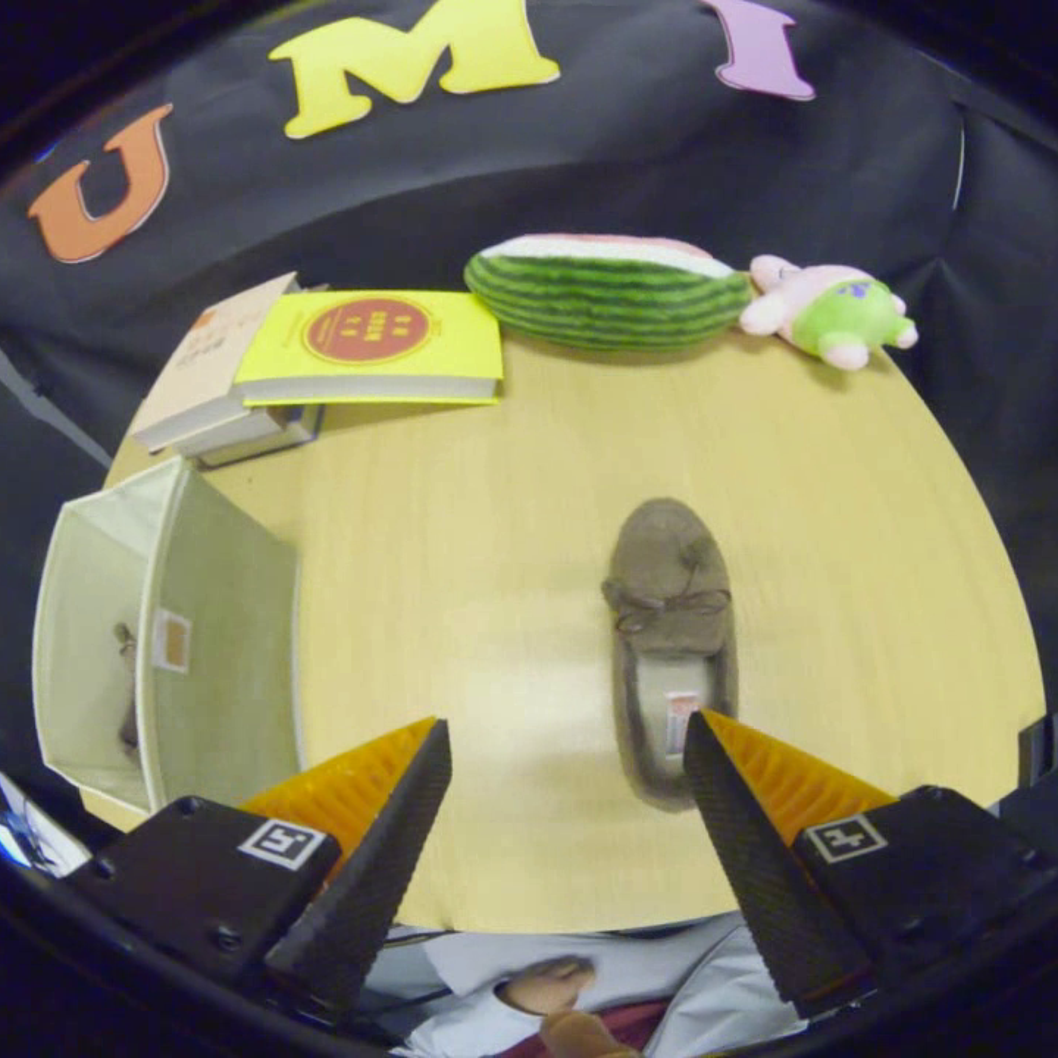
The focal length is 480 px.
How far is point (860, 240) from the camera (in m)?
0.567
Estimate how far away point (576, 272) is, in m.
0.384
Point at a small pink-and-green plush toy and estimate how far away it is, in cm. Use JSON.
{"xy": [835, 312], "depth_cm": 38.5}
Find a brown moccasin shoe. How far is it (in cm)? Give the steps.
Location: (669, 639)
Opposite edges: (613, 658), (735, 647)
Size in pixels = sqrt((735 - 613)**2 + (658 - 647)**2) = 122 px
True size ~ 7.2 cm
Distance = focal length * true size / size in pixels = 480 * 7.2 / 122 = 28.3 cm
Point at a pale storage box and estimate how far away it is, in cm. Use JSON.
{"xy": [174, 632], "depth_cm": 22.9}
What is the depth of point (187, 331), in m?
0.545
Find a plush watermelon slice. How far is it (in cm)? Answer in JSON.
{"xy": [607, 291], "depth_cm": 39.4}
